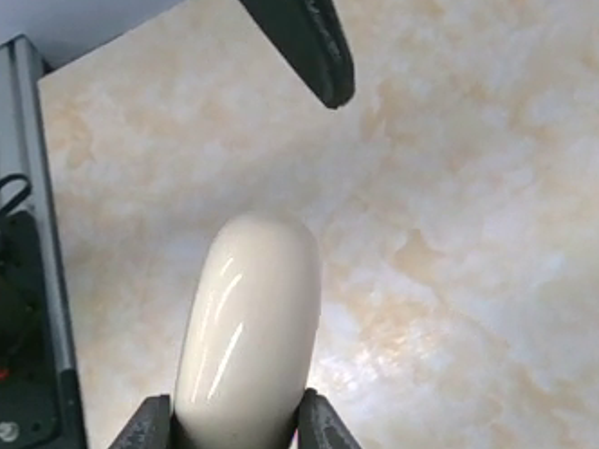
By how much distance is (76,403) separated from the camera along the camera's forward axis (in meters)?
0.517

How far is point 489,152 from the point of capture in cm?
51.0

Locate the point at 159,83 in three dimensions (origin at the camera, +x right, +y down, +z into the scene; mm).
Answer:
(-115, -114, 648)

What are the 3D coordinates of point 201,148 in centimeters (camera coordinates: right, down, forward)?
(-7.5, -5.6, 59.6)

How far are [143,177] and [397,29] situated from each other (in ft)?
0.716

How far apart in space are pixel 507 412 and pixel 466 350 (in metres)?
0.043

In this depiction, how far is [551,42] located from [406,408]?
0.870 ft

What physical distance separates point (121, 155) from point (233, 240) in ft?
1.662

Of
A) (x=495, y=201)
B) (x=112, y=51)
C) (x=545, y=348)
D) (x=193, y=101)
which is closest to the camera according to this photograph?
(x=545, y=348)

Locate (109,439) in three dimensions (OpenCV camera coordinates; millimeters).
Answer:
(-125, 141, 496)

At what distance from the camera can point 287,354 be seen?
0.130m

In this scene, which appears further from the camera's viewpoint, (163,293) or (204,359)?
(163,293)

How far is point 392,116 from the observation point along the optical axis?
0.550 m

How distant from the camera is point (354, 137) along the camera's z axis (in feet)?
1.811

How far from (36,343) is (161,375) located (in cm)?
10.2

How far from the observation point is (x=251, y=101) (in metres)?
0.602

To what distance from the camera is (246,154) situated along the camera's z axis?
57.8cm

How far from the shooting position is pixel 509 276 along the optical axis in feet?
1.518

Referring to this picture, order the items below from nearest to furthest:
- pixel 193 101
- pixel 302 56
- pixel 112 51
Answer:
pixel 302 56
pixel 193 101
pixel 112 51

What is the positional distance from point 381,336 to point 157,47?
33.9 centimetres

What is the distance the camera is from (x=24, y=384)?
1.728ft

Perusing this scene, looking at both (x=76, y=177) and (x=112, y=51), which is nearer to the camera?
(x=76, y=177)

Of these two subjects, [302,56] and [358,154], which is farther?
[358,154]
